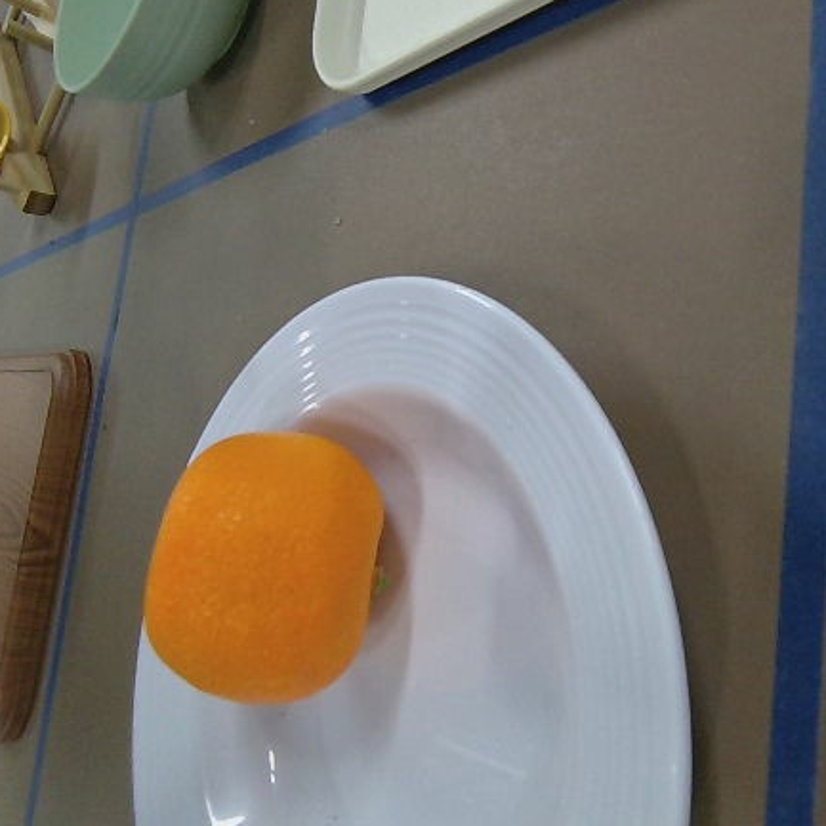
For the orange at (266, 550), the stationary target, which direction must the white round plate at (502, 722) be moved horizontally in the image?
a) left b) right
a)
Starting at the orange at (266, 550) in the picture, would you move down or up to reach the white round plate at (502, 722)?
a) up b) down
b)
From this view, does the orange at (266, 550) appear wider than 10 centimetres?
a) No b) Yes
a)
